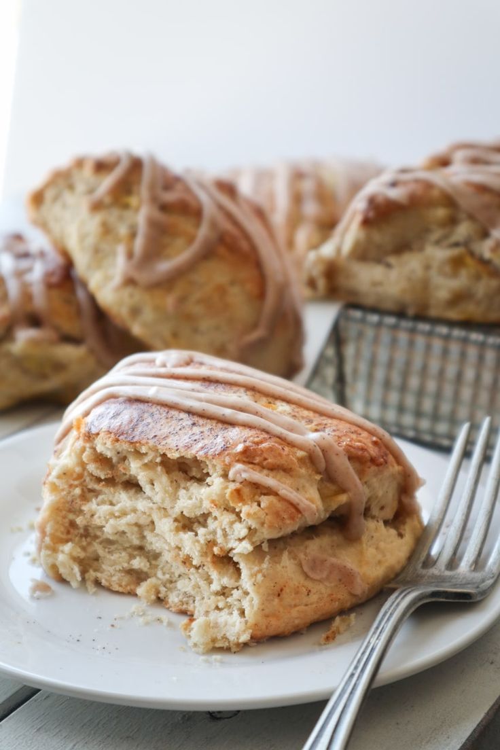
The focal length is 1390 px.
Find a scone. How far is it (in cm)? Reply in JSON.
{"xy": [223, 498], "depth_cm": 30.7}
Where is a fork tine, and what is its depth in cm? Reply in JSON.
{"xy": [466, 496], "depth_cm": 34.1}
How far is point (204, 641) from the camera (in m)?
0.302
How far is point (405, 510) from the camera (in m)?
0.337
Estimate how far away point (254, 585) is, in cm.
30.3
